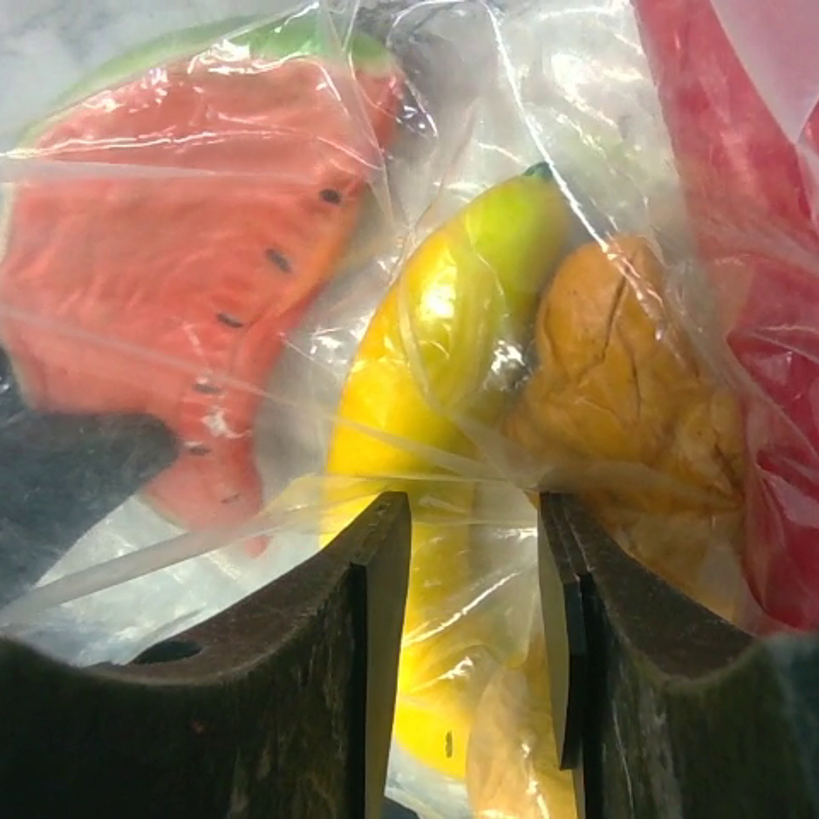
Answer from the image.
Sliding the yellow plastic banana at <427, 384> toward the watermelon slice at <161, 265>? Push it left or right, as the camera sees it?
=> left
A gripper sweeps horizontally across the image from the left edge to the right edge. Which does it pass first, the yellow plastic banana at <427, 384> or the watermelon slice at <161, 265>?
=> the watermelon slice
